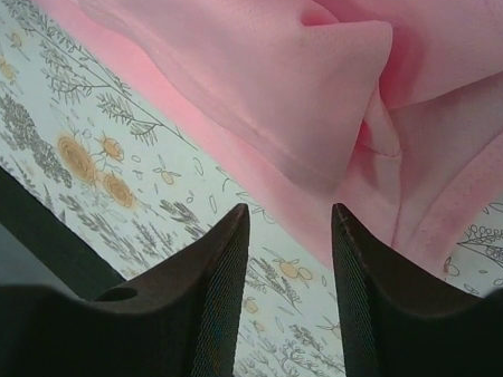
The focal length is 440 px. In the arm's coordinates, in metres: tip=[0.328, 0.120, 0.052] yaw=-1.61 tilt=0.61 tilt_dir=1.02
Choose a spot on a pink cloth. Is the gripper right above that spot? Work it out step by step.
Pink cloth: pixel (378, 49)
Spot straight below the gripper: (313, 188)
Offset right in the picture: about 0.017 m
Offset up in the picture: about 0.054 m
Picture right, in the arm's axes = (cos(yaw), sin(yaw)) = (cos(-1.61), sin(-1.61)) = (-0.039, -0.999)
Picture up, in the arm's axes = (-sin(yaw), cos(yaw)) = (0.999, -0.039)
Move = offset right * picture right + offset up * picture up = 0.017 * (-0.039, -0.999) + 0.054 * (0.999, -0.039) = (0.053, -0.019) m
Target = tip + move = (0.328, 0.120) + (0.053, -0.019) = (0.381, 0.101) m
Length of the move = sqrt(0.053^2 + (-0.019)^2) = 0.056 m
Lined up (within 0.02 m)? 0.056 >= 0.02, so no
